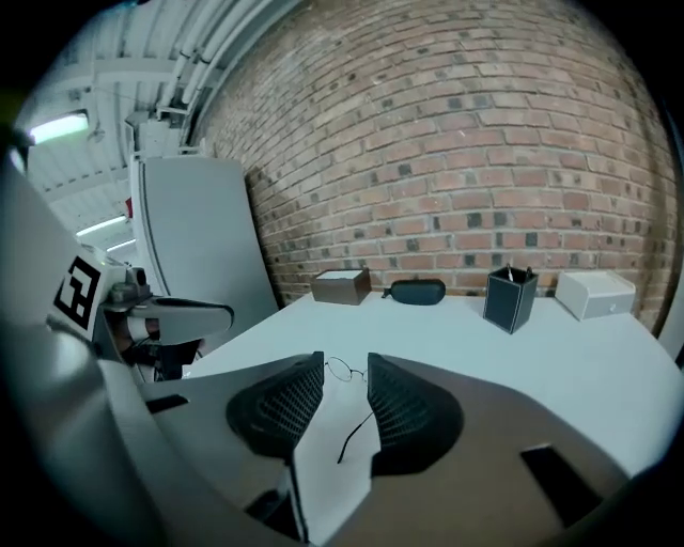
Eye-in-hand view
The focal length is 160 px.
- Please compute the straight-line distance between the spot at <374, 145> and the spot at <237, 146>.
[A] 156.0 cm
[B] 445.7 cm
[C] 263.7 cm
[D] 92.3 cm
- [D] 92.3 cm
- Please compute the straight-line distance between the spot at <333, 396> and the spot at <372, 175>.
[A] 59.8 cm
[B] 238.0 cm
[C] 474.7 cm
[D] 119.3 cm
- [A] 59.8 cm
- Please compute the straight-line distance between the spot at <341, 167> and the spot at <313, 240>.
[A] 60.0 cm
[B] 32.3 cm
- [B] 32.3 cm
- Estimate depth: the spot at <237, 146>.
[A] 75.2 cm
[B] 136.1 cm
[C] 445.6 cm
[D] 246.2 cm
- [A] 75.2 cm
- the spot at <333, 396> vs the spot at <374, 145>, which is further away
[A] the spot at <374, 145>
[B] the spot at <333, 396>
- [A] the spot at <374, 145>
